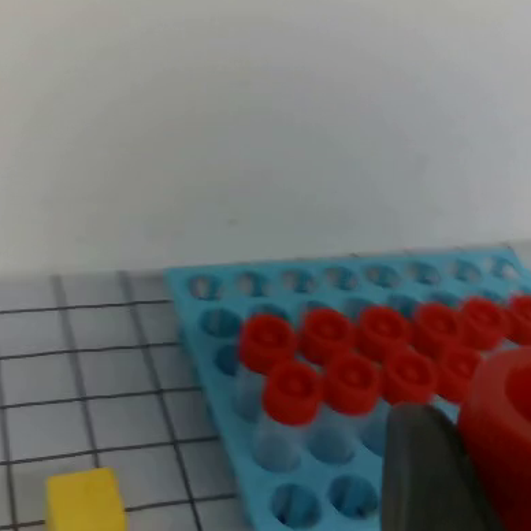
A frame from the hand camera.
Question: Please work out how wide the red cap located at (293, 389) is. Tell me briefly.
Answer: 0.03 metres, roughly.

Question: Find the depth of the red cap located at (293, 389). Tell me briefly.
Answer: About 0.42 metres.

